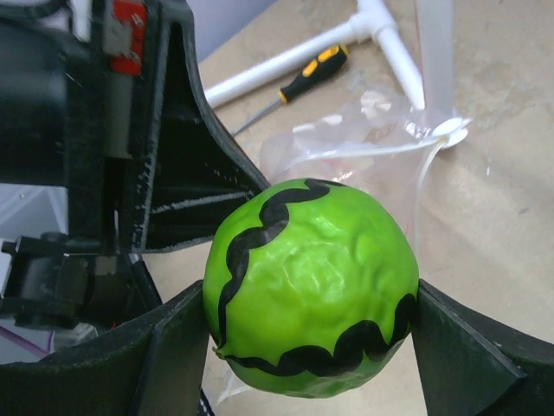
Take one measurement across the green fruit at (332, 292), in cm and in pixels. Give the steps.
Actual size ≈ 6.8 cm
Edge pixels: (206, 270), (416, 307)
Size in the image = √((416 - 206)² + (307 - 270)²) = 213 px
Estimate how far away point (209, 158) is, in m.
0.16
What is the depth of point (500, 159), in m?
0.39
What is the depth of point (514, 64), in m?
0.42
